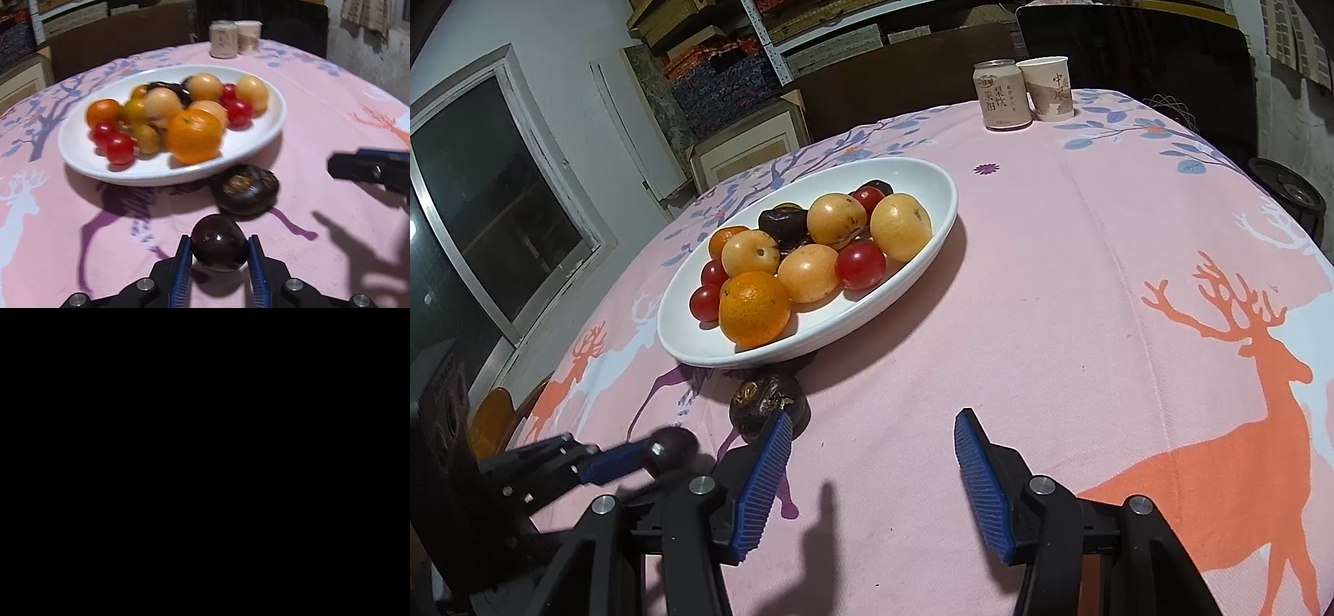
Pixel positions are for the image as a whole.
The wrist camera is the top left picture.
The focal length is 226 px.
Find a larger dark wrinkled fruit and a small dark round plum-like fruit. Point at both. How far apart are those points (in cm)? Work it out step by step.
Larger dark wrinkled fruit: at (245, 189), depth ~ 16.1 cm
Small dark round plum-like fruit: at (219, 246), depth ~ 10.6 cm
Difference across the image ~ 3.3 cm
Depth difference = 16.1 - 10.6 = 5.5 cm
Straight-line distance = sqrt(difference across the image**2 + depth difference**2) = sqrt(3.3**2 + 5.5**2) = 6.4 cm
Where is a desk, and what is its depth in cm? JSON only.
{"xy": [332, 121], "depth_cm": 26.4}
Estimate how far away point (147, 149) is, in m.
0.198
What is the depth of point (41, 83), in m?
0.867
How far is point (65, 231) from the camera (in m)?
0.156
